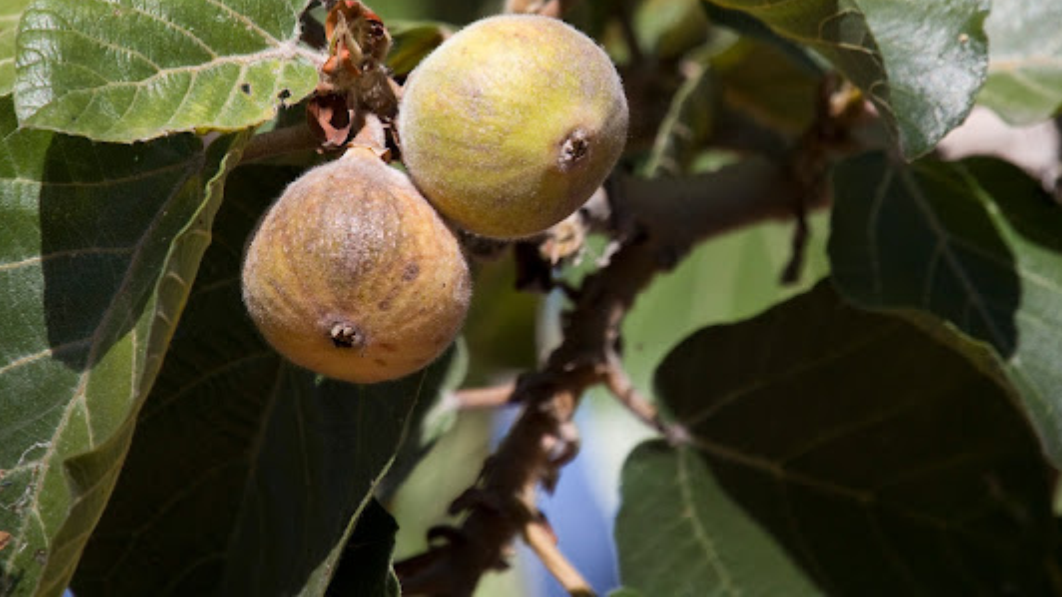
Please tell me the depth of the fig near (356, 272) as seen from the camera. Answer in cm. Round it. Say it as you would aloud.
thirty-one centimetres
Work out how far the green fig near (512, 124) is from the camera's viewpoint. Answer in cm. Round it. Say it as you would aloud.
thirty-two centimetres
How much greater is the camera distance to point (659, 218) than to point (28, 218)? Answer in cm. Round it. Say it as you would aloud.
seven centimetres
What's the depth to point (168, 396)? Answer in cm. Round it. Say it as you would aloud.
thirty-seven centimetres
